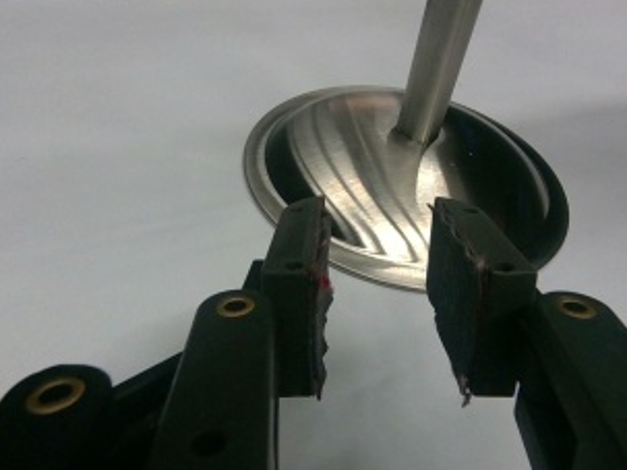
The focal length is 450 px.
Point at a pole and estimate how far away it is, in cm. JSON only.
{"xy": [437, 56], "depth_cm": 16.8}
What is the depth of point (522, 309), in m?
0.076
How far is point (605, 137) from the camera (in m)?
0.260
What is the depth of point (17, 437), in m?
0.050
